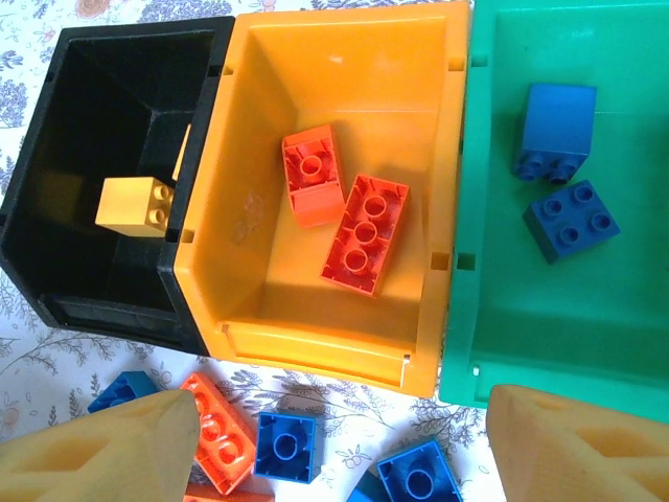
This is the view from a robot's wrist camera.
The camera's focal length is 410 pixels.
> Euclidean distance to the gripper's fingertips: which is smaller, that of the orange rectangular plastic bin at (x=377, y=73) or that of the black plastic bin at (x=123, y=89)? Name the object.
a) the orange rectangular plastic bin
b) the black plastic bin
a
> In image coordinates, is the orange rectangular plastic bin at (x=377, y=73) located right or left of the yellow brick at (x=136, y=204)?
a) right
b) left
a
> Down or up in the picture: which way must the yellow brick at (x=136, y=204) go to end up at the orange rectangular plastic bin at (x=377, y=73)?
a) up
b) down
a
